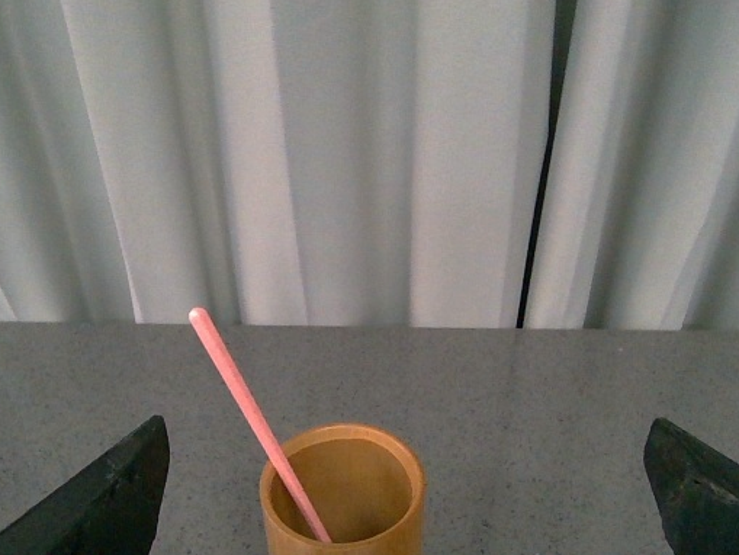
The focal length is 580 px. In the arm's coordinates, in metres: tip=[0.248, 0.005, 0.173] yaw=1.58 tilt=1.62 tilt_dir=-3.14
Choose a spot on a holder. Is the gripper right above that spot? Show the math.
Holder: at (344, 549)
Where the gripper would land: below the image
Offset right in the image ≈ -0.013 m
Offset up in the image ≈ 0.093 m
Image right, in the arm's axes = (cos(yaw), sin(yaw)) = (cos(1.58), sin(1.58)) = (-0.009, 1.000)
Image up, in the arm's axes = (-sin(yaw), cos(yaw)) = (-1.000, -0.009)
Move = offset right * image right + offset up * image up = -0.013 * (-0.009, 1.000) + 0.093 * (-1.000, -0.009) = (-0.093, -0.014) m
Goal = tip + move = (0.248, 0.005) + (-0.093, -0.014) = (0.155, -0.009) m
Distance to move = sqrt((-0.093)^2 + (-0.014)^2) = 0.094 m
Lined up (within 0.02 m)? 0.094 >= 0.02, so no
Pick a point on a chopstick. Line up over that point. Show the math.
Chopstick: at (254, 419)
Where the gripper would land: below the image
Offset right in the image ≈ -0.052 m
Offset up in the image ≈ 0.124 m
Image right, in the arm's axes = (cos(yaw), sin(yaw)) = (cos(1.58), sin(1.58)) = (-0.009, 1.000)
Image up, in the arm's axes = (-sin(yaw), cos(yaw)) = (-1.000, -0.009)
Move = offset right * image right + offset up * image up = -0.052 * (-0.009, 1.000) + 0.124 * (-1.000, -0.009) = (-0.124, -0.053) m
Goal = tip + move = (0.248, 0.005) + (-0.124, -0.053) = (0.124, -0.048) m
Distance to move = sqrt((-0.124)^2 + (-0.053)^2) = 0.135 m
Lined up before the move (within 0.02 m)? 0.135 >= 0.02, so no
